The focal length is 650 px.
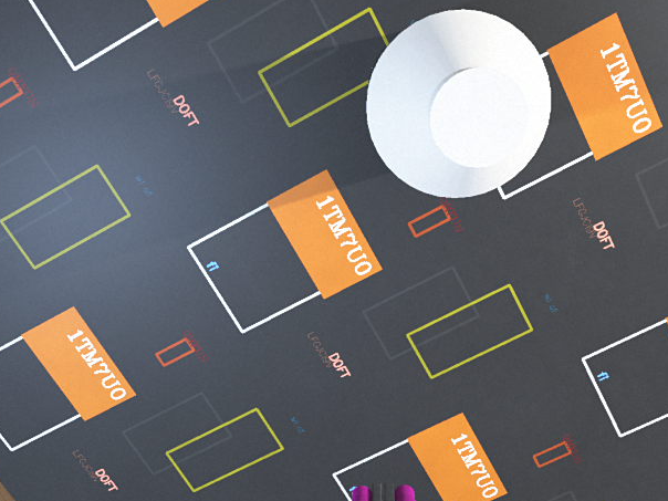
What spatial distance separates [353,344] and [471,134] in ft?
0.720

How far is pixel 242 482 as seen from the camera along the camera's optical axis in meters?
0.426

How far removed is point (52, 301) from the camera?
397mm

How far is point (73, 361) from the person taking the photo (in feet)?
1.336

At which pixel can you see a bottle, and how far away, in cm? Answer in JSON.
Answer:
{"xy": [460, 104], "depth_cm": 19.6}

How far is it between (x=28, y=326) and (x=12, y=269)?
37 mm

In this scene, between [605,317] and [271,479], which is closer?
[605,317]

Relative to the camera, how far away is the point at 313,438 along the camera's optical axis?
16.31 inches

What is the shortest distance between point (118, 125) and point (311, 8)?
12.4 centimetres

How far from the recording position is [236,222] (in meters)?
0.377

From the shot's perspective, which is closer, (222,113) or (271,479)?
(222,113)

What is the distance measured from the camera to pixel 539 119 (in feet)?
0.770

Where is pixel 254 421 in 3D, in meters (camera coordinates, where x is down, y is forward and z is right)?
(0.108, 0.413, -0.050)

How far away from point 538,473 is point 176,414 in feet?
0.768

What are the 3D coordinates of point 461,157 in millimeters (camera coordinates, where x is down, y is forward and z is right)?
(-29, 200, 40)

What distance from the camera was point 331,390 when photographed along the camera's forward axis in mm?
404

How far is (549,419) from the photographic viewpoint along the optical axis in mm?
402
